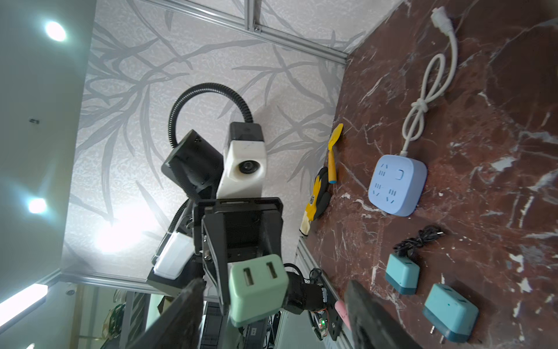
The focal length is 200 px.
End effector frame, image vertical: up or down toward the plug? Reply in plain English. The answer is down.
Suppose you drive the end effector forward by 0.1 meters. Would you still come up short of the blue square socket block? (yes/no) Yes.
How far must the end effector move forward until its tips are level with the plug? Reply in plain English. Something like 0.025 meters.
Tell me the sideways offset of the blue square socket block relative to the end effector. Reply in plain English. Close to 0.224 meters to the right.
